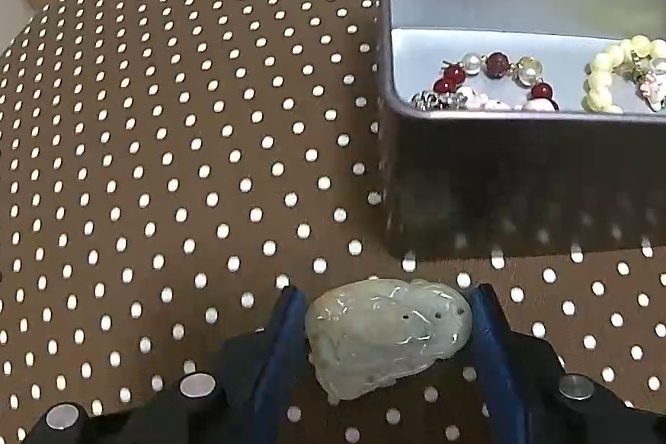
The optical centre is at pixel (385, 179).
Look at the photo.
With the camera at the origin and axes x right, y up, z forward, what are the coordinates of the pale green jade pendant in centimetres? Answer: (-0.2, -3.9, 11.2)
